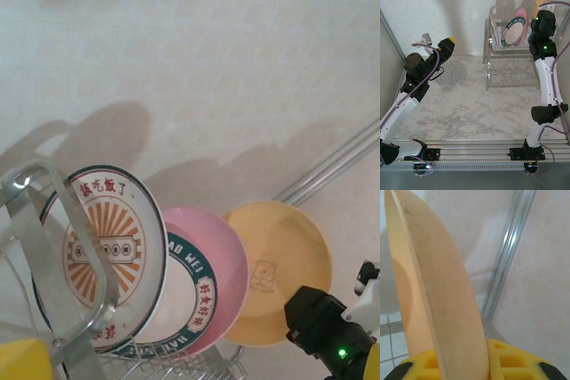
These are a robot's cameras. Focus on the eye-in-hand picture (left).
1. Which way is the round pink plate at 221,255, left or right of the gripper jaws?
right
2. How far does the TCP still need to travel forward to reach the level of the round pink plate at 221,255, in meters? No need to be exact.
approx. 0.37 meters
